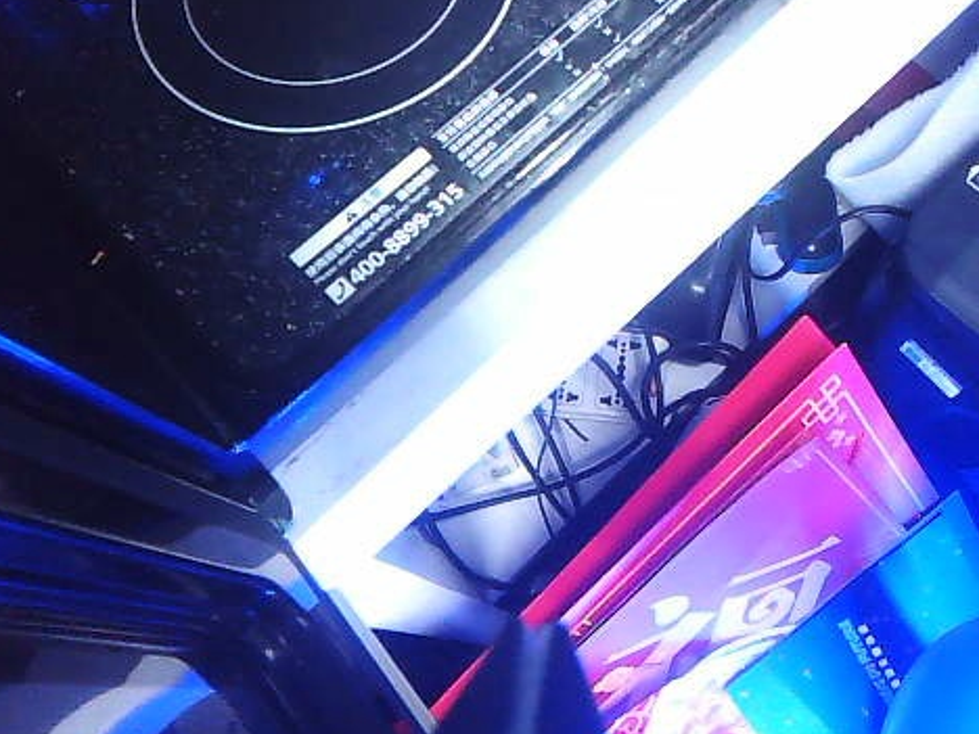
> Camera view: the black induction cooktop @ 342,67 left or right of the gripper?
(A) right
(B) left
B
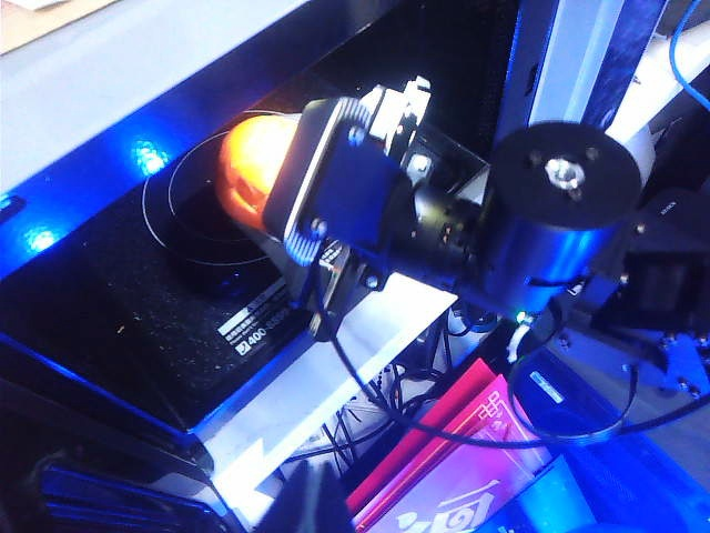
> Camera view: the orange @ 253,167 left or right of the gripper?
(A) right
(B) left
B
